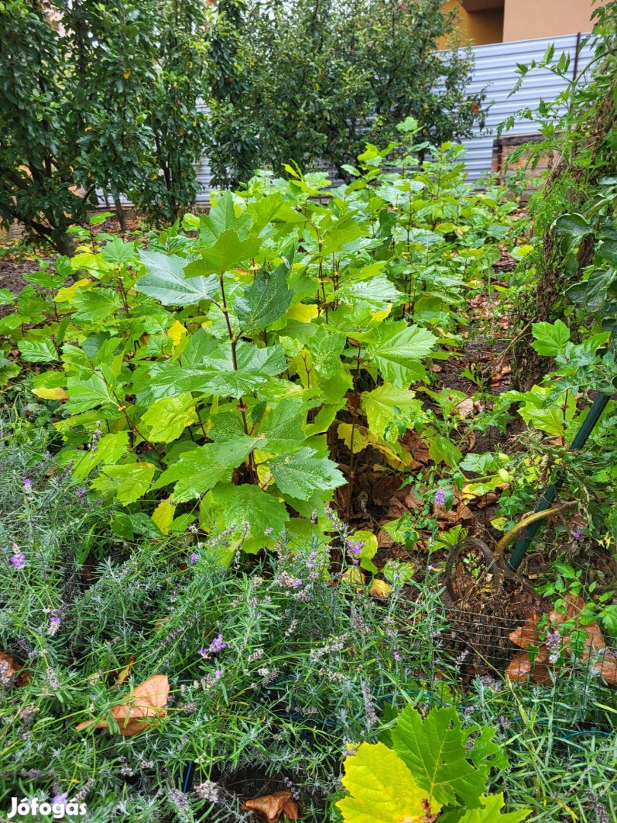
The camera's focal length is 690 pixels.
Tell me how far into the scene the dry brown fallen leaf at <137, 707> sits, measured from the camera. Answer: 1.100m
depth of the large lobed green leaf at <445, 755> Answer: 1.004m
